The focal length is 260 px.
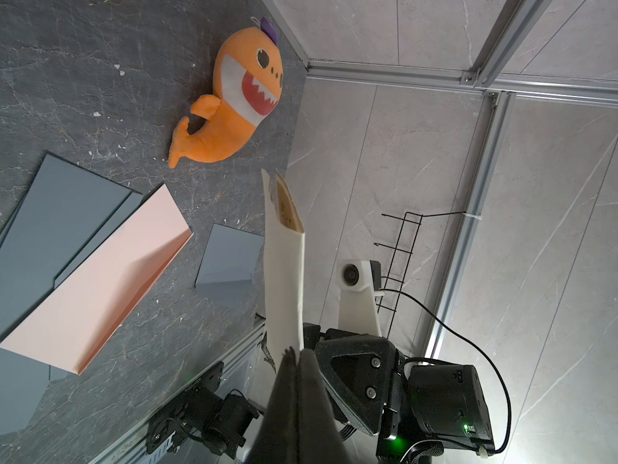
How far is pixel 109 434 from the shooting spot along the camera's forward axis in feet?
1.272

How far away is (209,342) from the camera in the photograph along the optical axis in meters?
0.580

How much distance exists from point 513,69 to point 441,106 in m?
0.145

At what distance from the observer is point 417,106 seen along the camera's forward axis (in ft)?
2.217

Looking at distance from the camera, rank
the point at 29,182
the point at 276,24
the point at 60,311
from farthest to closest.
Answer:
the point at 276,24, the point at 60,311, the point at 29,182

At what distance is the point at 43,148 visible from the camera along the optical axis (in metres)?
0.226

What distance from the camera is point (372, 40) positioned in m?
0.564

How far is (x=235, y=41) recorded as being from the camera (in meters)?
0.341

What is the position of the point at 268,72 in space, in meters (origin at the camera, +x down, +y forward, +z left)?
(-0.221, 0.371, 0.061)

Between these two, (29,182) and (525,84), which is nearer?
(29,182)

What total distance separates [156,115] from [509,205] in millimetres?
736

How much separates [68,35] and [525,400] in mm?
990

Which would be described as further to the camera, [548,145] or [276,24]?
[548,145]

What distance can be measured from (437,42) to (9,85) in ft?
2.149

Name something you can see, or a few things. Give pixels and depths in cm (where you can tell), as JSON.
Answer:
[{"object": "tan letter paper", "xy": [286, 208]}, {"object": "orange shark plush", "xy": [228, 109], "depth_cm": 36.9}]

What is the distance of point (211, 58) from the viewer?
37.5 cm

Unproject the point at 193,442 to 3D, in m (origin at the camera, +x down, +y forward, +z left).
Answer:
(0.469, 0.624, 0.278)

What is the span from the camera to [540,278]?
616 millimetres
